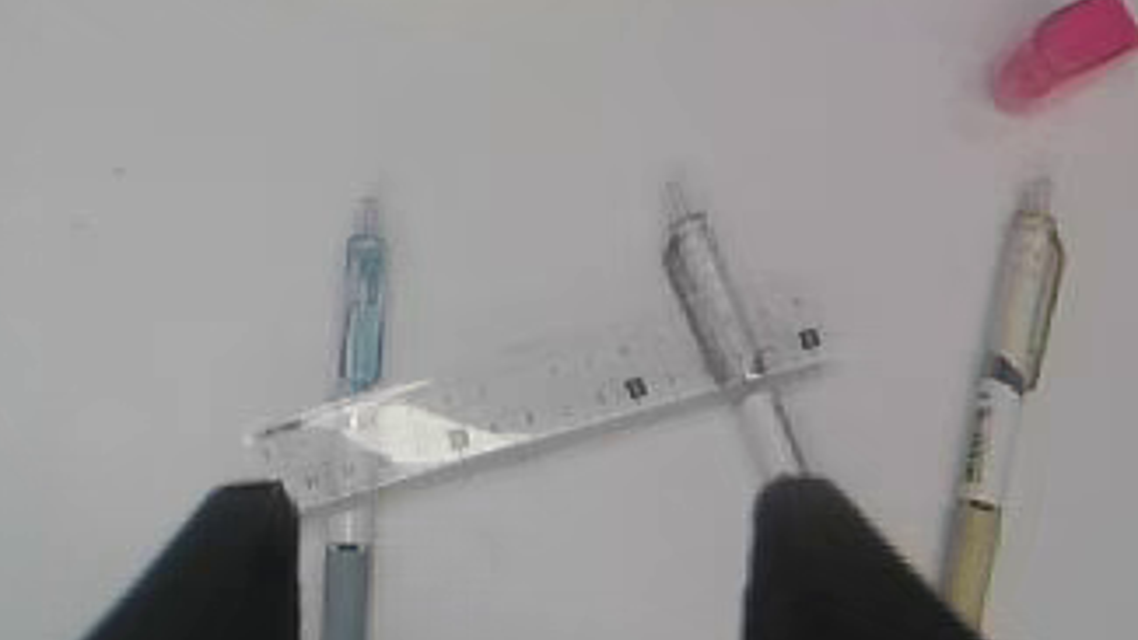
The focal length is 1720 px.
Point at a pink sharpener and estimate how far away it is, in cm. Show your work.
Pixel: (1094, 33)
Edges: (992, 88), (1130, 12)
Size in pixels = √((1130 - 992)² + (88 - 12)²) = 158 px
True size ≈ 4.2 cm
Depth = focal length · true size / size in pixels = 1720 · 4.2 / 158 = 45.7 cm
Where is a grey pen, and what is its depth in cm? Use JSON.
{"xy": [344, 596], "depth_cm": 44.8}
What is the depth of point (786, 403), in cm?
47.5
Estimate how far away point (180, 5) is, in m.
0.498
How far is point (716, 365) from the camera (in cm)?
46.8
